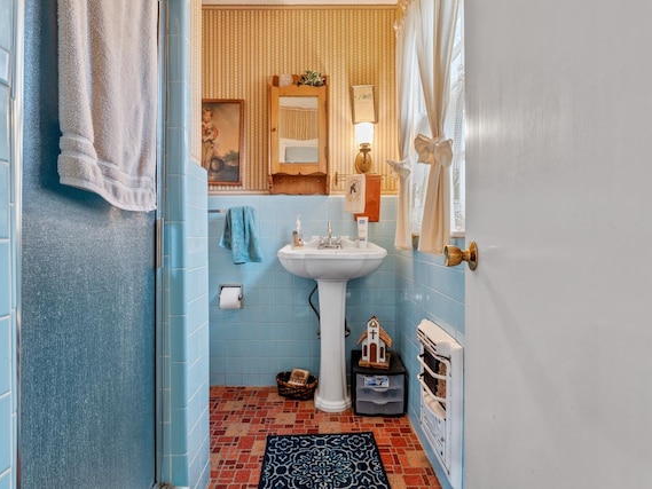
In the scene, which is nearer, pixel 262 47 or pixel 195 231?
pixel 195 231

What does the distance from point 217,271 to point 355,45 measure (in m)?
1.82

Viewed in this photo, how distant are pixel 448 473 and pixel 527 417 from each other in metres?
1.00

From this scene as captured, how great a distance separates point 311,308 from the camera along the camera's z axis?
2.45m

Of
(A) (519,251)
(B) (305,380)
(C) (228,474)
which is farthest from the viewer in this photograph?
(B) (305,380)

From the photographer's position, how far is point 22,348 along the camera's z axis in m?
0.67

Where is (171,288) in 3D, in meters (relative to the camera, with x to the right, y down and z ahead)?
(-0.54, 0.15, 1.26)

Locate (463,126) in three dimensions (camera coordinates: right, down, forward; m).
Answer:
(0.54, -0.46, 1.43)

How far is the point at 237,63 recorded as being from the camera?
2491 millimetres

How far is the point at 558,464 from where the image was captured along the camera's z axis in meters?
0.43

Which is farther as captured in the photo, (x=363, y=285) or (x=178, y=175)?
(x=363, y=285)

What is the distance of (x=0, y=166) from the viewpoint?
49cm

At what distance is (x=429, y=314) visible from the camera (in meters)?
1.69

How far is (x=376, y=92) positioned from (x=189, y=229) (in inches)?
69.0

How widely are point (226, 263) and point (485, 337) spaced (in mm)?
2041

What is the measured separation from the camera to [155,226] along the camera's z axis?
122 cm

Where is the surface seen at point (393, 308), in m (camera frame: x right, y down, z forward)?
(0.46, 0.43, 2.46)

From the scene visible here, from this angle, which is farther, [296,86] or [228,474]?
[296,86]

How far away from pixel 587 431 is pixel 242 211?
85.9 inches

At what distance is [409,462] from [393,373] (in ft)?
1.51

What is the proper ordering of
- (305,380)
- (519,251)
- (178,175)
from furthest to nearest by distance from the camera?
(305,380)
(178,175)
(519,251)

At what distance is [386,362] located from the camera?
83.7 inches

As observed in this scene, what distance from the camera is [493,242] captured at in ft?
2.03
